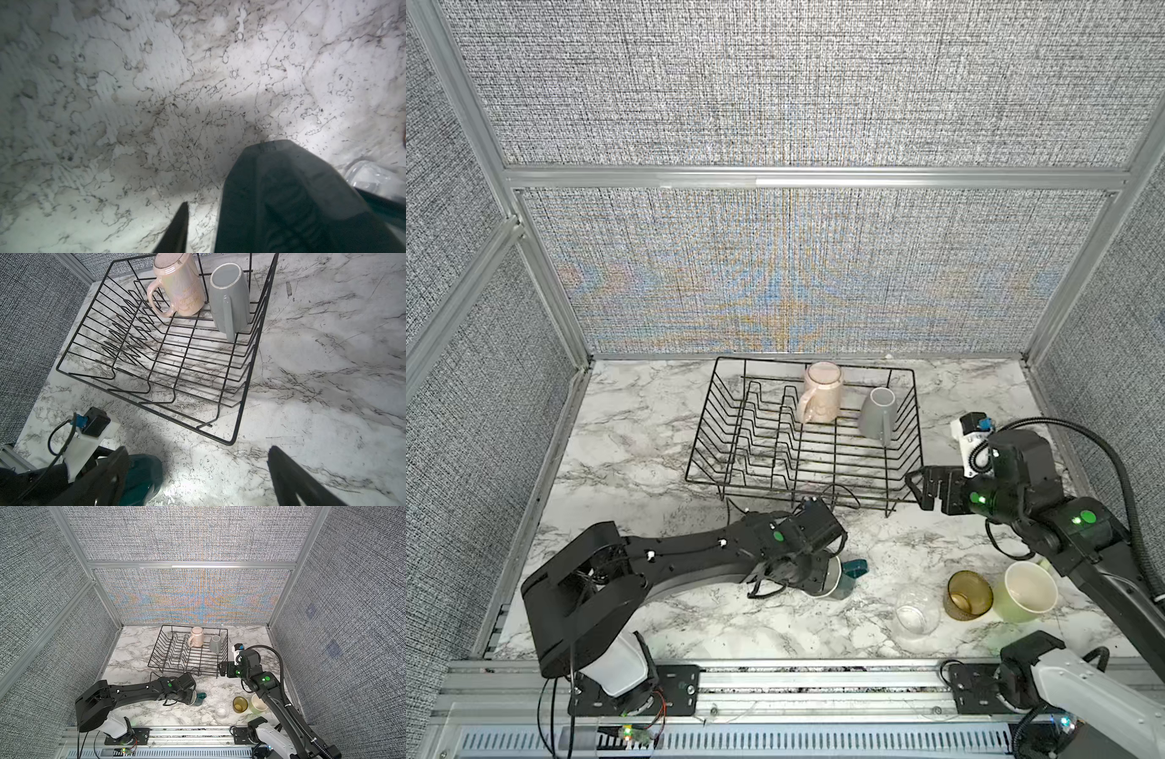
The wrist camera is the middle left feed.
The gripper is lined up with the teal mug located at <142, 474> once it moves 8.9 centimeters left and 15.9 centimeters down.
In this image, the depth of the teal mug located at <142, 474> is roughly 23.7 centimeters.
